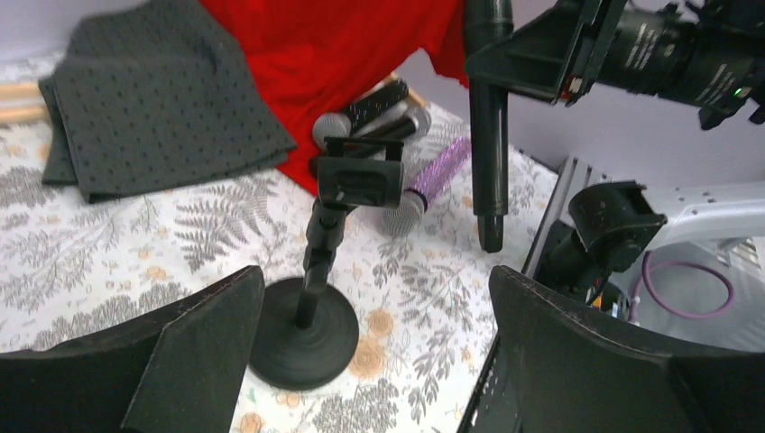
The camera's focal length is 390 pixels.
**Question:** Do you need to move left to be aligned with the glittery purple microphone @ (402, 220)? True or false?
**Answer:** false

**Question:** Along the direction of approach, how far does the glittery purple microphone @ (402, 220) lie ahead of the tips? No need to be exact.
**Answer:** 22 cm

